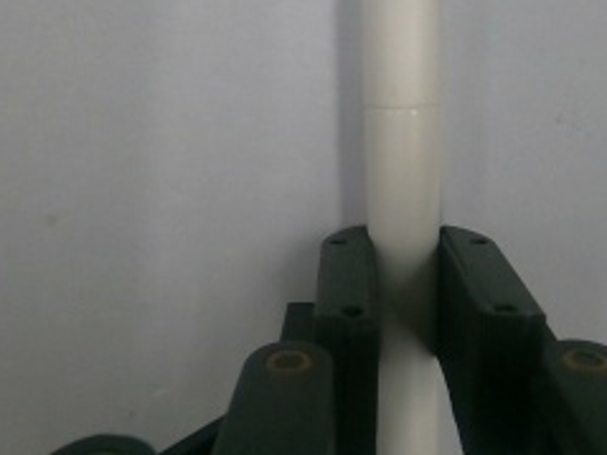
(1) Checking: how far is pixel 107,158 from my camera right now, in centimeters?
Solution: 9.8
(2) What's the depth to pixel 123,255, in centimeters?
Solution: 10.2
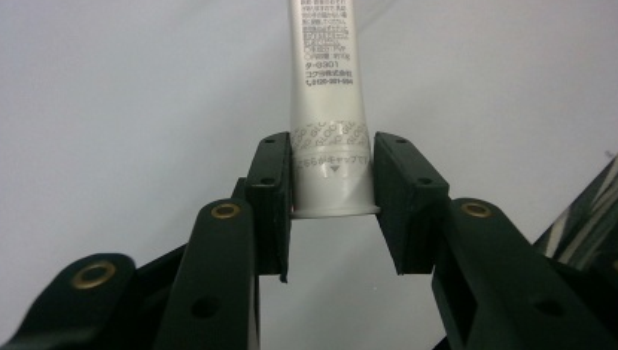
(3) Checking: how far is pixel 513,276 from my camera right now, in centimeters?
Solution: 5.6
(4) What's the depth to pixel 614,124, in centimeters?
Solution: 20.4
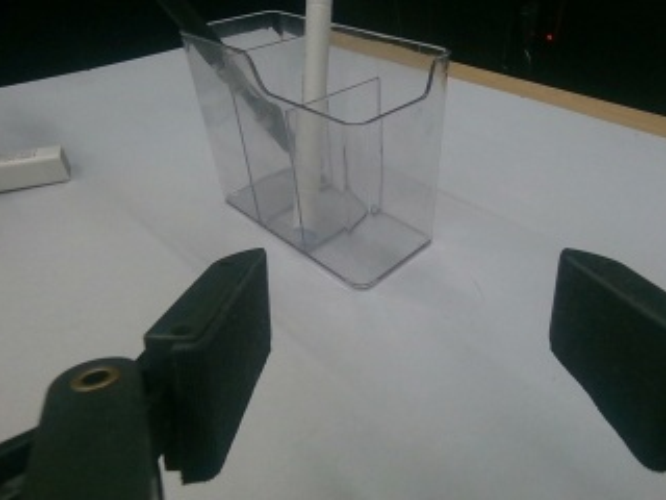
(5) Checking: how far is pixel 313,194 from my camera right now, in centimeters?
Solution: 20.6
(6) What's the depth to pixel 50,215, in centimeters?
Solution: 29.1
